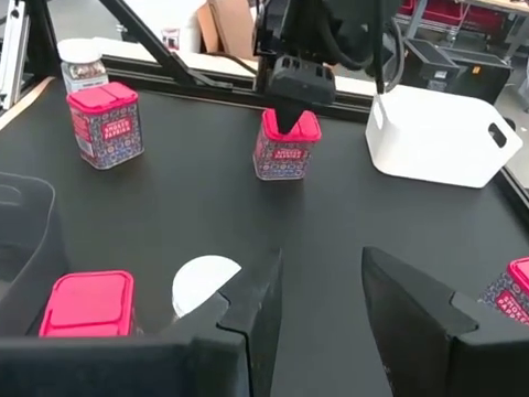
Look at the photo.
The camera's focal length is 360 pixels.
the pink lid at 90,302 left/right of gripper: Left
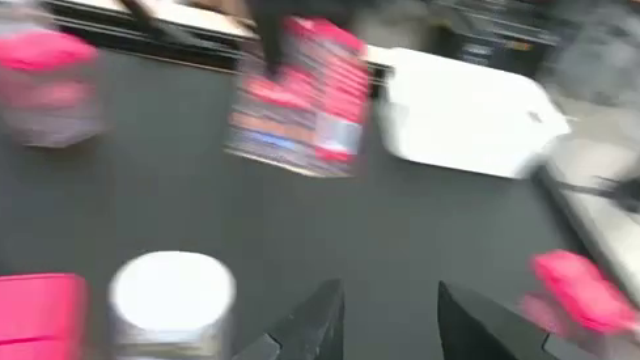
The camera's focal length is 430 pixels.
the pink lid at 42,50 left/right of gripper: Left
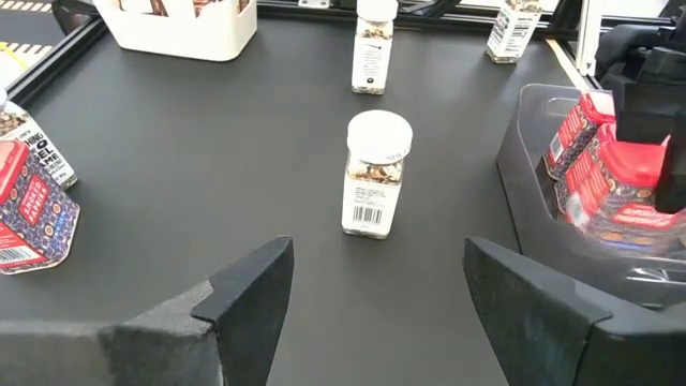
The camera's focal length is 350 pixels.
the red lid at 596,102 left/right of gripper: Right
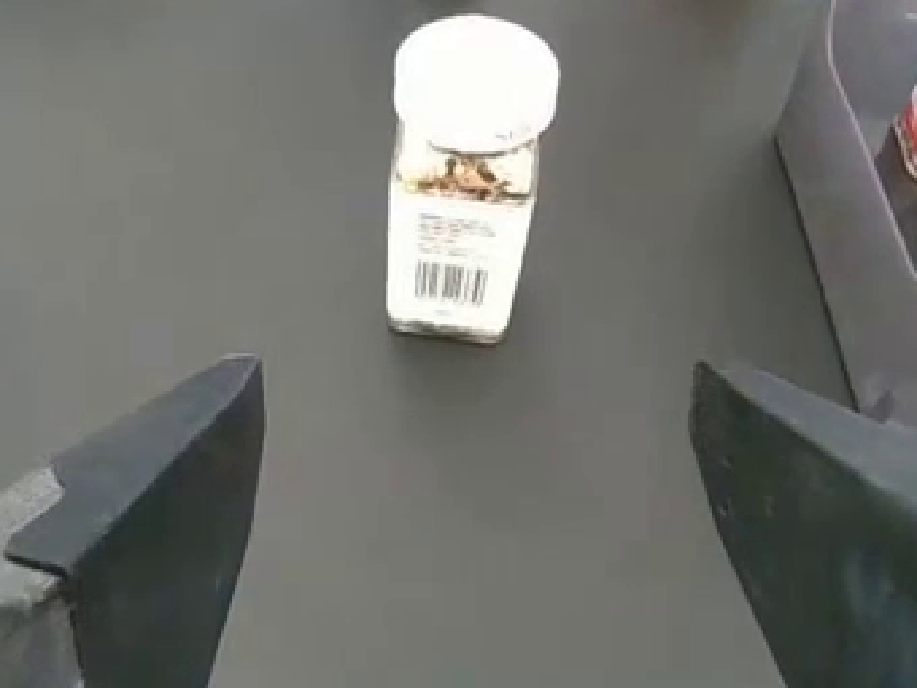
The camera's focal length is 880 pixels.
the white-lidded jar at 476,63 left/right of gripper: Right
